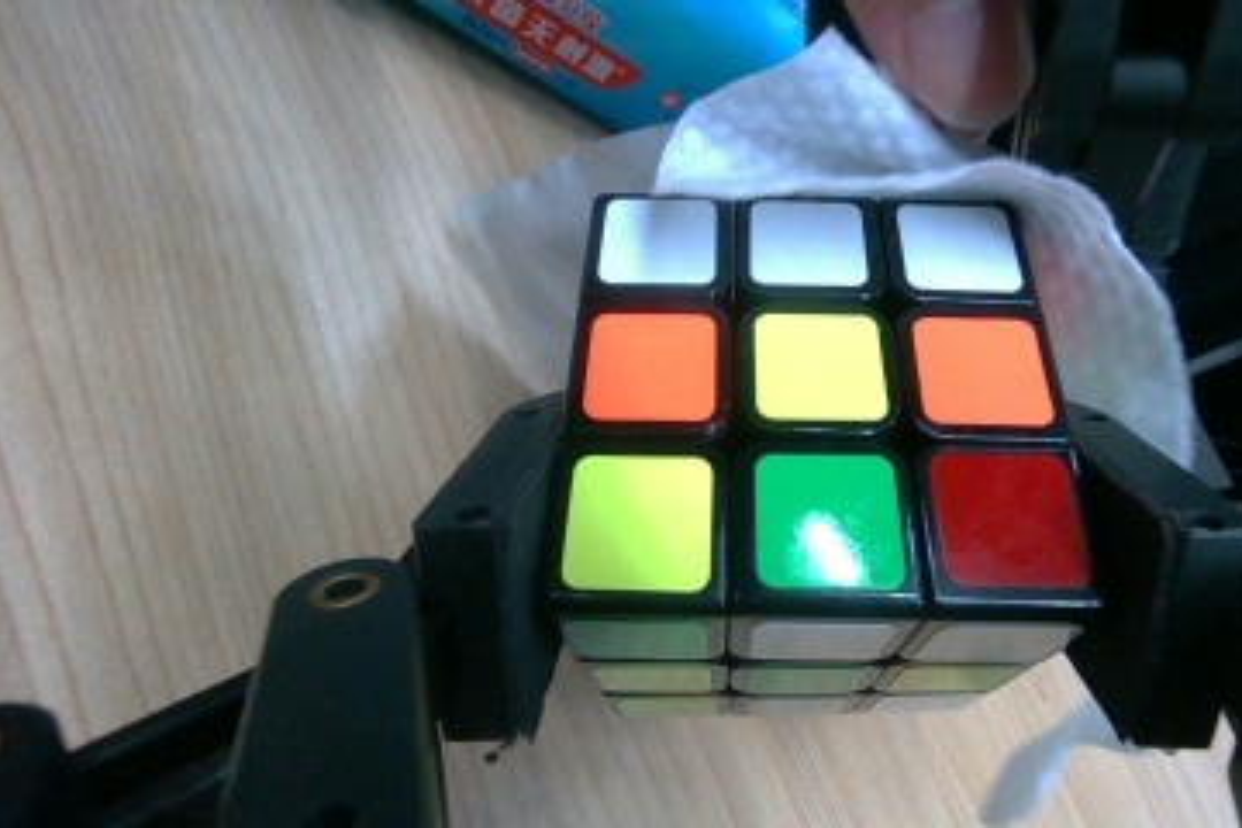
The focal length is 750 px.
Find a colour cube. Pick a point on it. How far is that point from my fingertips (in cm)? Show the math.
Where the fingertips would meet: at (782, 457), depth ≈ 11.2 cm
Colour cube: at (819, 553), depth ≈ 7.5 cm
Forward = object depth - fingertip depth = 7.5 - 11.2 = -3.7 cm
Right of the fingertips ≈ 0.1 cm
Down from the fingertips ≈ 0.8 cm
Straight-line distance = √(forward² + right² + down²) = √((-3.7)² + 0.1² + 0.8²) = 3.8 cm
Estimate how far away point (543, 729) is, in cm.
15.4
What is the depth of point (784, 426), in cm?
8.2
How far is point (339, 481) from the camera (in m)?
0.146
